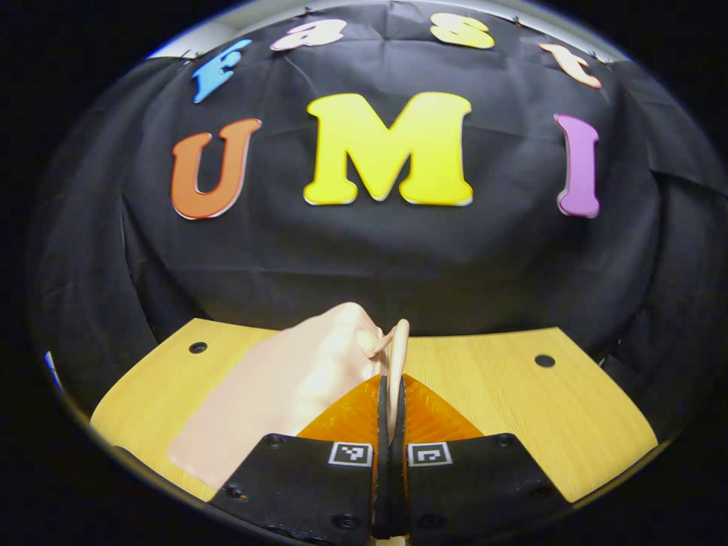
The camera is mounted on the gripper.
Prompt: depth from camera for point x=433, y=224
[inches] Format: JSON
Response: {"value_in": 17.1}

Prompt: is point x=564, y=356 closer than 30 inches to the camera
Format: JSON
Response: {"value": true}

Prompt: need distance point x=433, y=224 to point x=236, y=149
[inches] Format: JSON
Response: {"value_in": 19.3}

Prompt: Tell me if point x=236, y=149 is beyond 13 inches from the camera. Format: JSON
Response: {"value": true}

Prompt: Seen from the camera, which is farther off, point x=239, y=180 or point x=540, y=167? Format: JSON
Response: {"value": "point x=239, y=180"}

